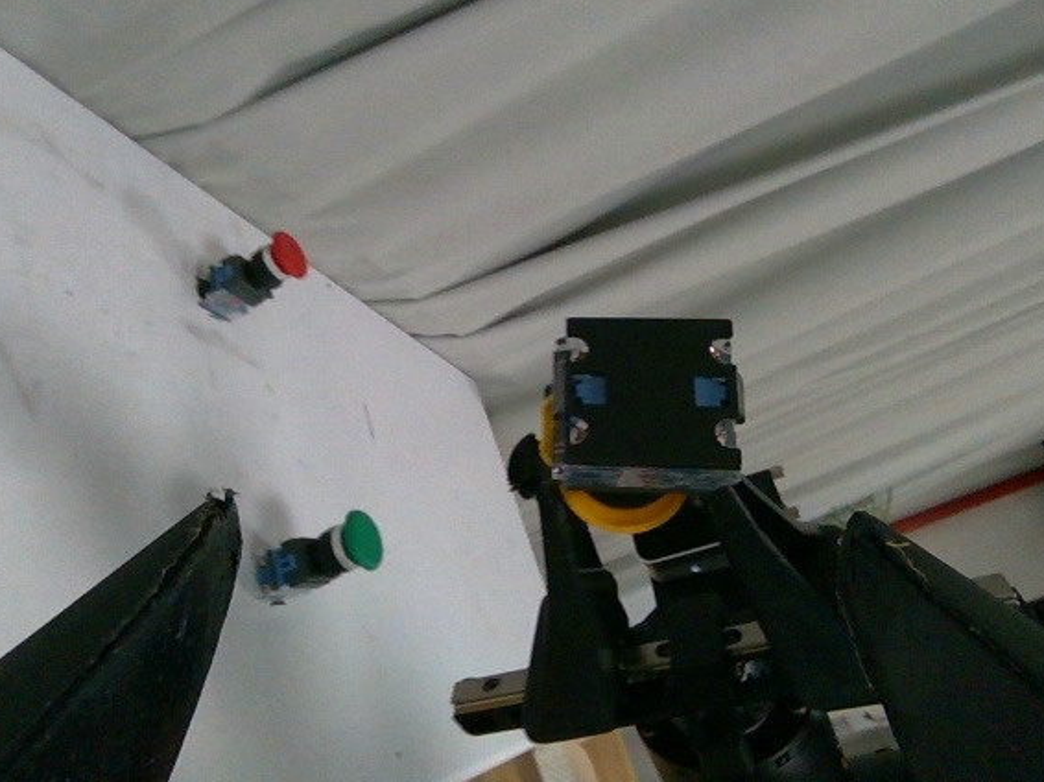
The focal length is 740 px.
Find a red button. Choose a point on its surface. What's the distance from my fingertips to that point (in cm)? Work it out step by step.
Where the fingertips would meet: pixel (529, 504), depth ≈ 10.2 cm
Red button: pixel (288, 255), depth ≈ 53.0 cm
Ahead = object depth − fingertip depth = 53.0 − 10.2 = 42.8 cm
Right of the fingertips ≈ -13.6 cm
Down from the fingertips ≈ -8.9 cm
Total distance = √(ahead² + right² + down²) = √(42.8² + (-13.6)² + (-8.9)²) = 45.8 cm
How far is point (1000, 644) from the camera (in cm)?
7.4
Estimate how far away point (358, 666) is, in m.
0.51
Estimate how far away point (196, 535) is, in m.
0.09
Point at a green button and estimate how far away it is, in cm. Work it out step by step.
Location: (362, 537)
Opposite edges: (358, 511), (366, 569)
Apparent span = √((366 − 358)² + (569 − 511)²) = 59 px
True span ≈ 3.5 cm
Depth = focal length × true span ÷ apparent span = 740 × 3.5 ÷ 59 = 43.9 cm
